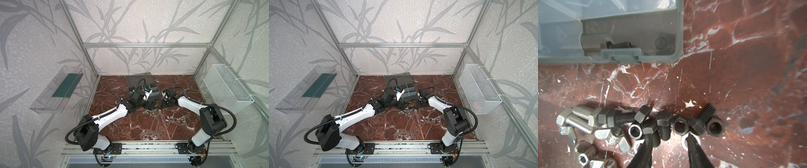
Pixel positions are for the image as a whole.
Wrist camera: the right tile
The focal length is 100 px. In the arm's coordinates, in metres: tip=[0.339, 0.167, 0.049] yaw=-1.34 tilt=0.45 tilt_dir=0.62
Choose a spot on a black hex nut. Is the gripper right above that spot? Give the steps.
Black hex nut: pixel (680, 126)
Where the gripper would land: (672, 125)
Gap right in the image ≈ 0.012 m
Gap up in the image ≈ -0.003 m
Image right, in the arm's axes = (cos(yaw), sin(yaw)) = (cos(-1.34), sin(-1.34)) = (0.229, -0.973)
Image up, in the arm's axes = (-sin(yaw), cos(yaw)) = (0.973, 0.229)
Move = gap right × image right + gap up × image up = 0.012 × (0.229, -0.973) + (-0.003) × (0.973, 0.229) = (0.000, -0.012) m
New position = tip + move = (0.339, 0.167) + (0.000, -0.012) = (0.339, 0.155) m
Length of the move = √(0.000² + (-0.012)²) = 0.012 m
Lined up (within 0.02 m)? 0.012 < 0.02, so yes
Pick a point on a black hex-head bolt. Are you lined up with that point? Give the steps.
Black hex-head bolt: pixel (664, 126)
Where the gripper would land: (672, 125)
Gap right in the image ≈ -0.008 m
Gap up in the image ≈ 0.000 m
Image right, in the arm's axes = (cos(yaw), sin(yaw)) = (cos(-1.34), sin(-1.34)) = (0.229, -0.973)
Image up, in the arm's axes = (-sin(yaw), cos(yaw)) = (0.973, 0.229)
Move = gap right × image right + gap up × image up = -0.008 × (0.229, -0.973) + 0.000 × (0.973, 0.229) = (-0.002, 0.008) m
New position = tip + move = (0.339, 0.167) + (-0.002, 0.008) = (0.337, 0.175) m
Length of the move = √((-0.002)² + 0.008²) = 0.008 m
Lined up (within 0.02 m)? 0.008 < 0.02, so yes
